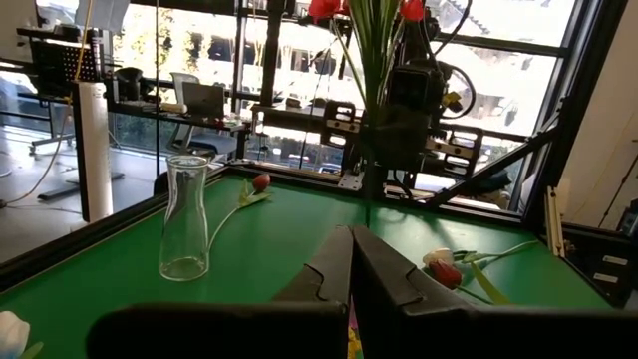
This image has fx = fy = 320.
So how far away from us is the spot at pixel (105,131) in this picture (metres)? ~2.059 metres.
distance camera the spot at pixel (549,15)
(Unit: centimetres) ~296.8 centimetres.
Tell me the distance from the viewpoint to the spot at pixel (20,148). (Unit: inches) ~135.5 inches.
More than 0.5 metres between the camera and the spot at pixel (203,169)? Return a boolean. False
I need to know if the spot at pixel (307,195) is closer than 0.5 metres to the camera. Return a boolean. False
